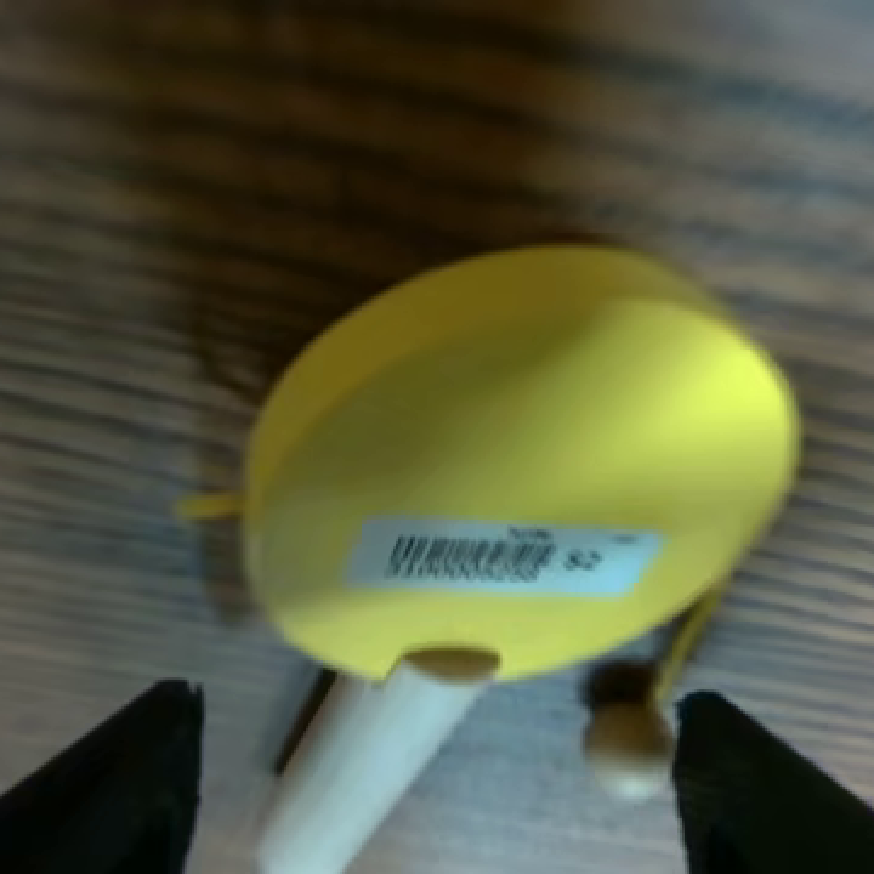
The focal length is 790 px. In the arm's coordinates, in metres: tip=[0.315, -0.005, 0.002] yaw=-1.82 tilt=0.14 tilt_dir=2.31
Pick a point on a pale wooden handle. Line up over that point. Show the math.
Pale wooden handle: at (367, 765)
Going straight down, the gripper lands at: (435, 718)
Offset right in the picture ≈ -0.008 m
Offset up in the picture ≈ -0.003 m
Picture right, in the arm's axes = (cos(yaw), sin(yaw)) = (cos(-1.82), sin(-1.82)) = (-0.247, -0.969)
Picture up, in the arm's axes = (-sin(yaw), cos(yaw)) = (0.969, -0.247)
Move = offset right × picture right + offset up × picture up = -0.008 × (-0.247, -0.969) + (-0.003) × (0.969, -0.247) = (-0.001, 0.008) m
New position = tip + move = (0.315, -0.005) + (-0.001, 0.008) = (0.314, 0.003) m
Distance to move = √((-0.001)² + 0.008²) = 0.008 m
Already lined up (within 0.02 m)? 0.008 < 0.02, so yes
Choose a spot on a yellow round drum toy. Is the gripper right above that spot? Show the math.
Yellow round drum toy: at (525, 486)
Going straight down, the gripper lands at: (435, 718)
Offset right in the picture ≈ 0.008 m
Offset up in the picture ≈ 0.041 m
Picture right, in the arm's axes = (cos(yaw), sin(yaw)) = (cos(-1.82), sin(-1.82)) = (-0.247, -0.969)
Picture up, in the arm's axes = (-sin(yaw), cos(yaw)) = (0.969, -0.247)
Move = offset right × picture right + offset up × picture up = 0.008 × (-0.247, -0.969) + 0.041 × (0.969, -0.247) = (0.038, -0.018) m
New position = tip + move = (0.315, -0.005) + (0.038, -0.018) = (0.353, -0.023) m
Distance to move = √(0.038² + (-0.018)²) = 0.042 m
Lined up (within 0.02 m)? 0.042 ≥ 0.02, so no
